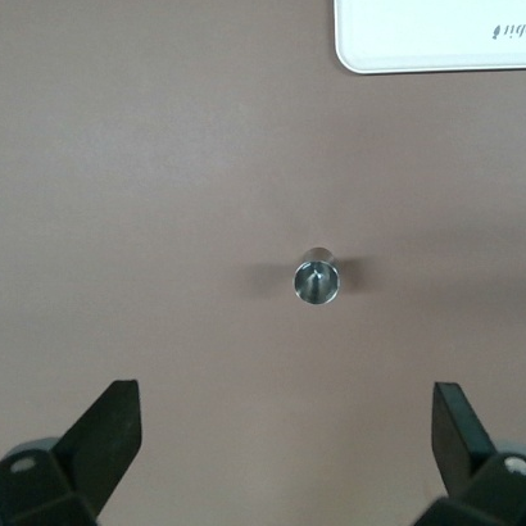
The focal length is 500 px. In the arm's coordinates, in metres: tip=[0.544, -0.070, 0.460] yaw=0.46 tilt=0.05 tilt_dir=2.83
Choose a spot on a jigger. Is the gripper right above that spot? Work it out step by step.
Jigger: at (317, 281)
Going straight down, the gripper lands at: (319, 263)
Gap right in the image ≈ -0.002 m
Gap up in the image ≈ -0.019 m
Image right, in the arm's axes = (cos(yaw), sin(yaw)) = (cos(0.46), sin(0.46)) = (0.896, 0.444)
Image up, in the arm's axes = (-sin(yaw), cos(yaw)) = (-0.444, 0.896)
Move = gap right · image right + gap up · image up = -0.002 · (0.896, 0.444) + (-0.019) · (-0.444, 0.896) = (0.007, -0.018) m
New position = tip + move = (0.544, -0.070) + (0.007, -0.018) = (0.551, -0.088) m
Distance to move = √(0.007² + (-0.018)²) = 0.019 m
Lined up (within 0.02 m)? 0.019 < 0.02, so yes
